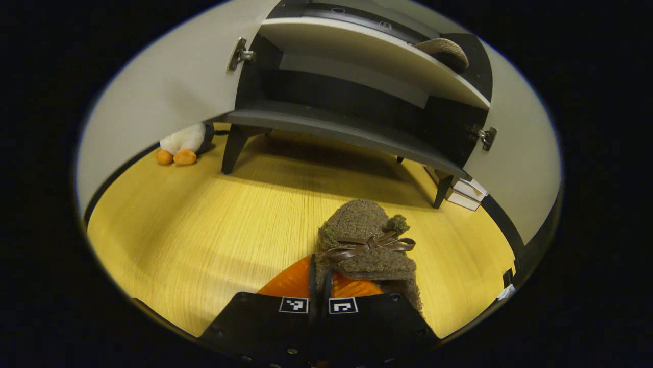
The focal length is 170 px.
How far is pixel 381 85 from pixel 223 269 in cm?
48.6

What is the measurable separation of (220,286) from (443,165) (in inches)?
12.38

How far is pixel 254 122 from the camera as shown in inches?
6.28

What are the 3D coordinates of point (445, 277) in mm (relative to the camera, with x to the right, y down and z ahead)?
(164, 142, 142)

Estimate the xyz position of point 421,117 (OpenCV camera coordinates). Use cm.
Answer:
(27.3, -22.1, 36.9)

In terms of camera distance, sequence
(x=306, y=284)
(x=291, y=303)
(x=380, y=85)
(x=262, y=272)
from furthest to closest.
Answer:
(x=380, y=85), (x=262, y=272), (x=306, y=284), (x=291, y=303)

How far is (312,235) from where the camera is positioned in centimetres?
17.3

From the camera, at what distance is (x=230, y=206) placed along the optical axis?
0.175 m

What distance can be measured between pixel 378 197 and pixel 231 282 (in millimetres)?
247

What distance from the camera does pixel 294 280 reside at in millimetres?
93

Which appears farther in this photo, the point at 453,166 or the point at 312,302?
the point at 453,166

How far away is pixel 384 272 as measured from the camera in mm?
91

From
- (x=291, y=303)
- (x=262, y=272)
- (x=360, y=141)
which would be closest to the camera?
(x=291, y=303)

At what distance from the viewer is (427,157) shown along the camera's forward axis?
0.616 ft

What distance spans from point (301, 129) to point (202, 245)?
0.178 meters

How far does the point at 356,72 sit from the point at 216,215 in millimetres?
423

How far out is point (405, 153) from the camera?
0.184 m

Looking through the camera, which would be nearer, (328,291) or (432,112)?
(328,291)

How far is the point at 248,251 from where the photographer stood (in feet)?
0.448

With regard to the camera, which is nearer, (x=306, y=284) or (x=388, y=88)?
(x=306, y=284)

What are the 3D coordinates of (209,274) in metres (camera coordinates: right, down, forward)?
(-0.108, 0.092, 0.101)

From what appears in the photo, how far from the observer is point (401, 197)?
279 mm

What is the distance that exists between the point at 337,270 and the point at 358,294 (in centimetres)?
2.6
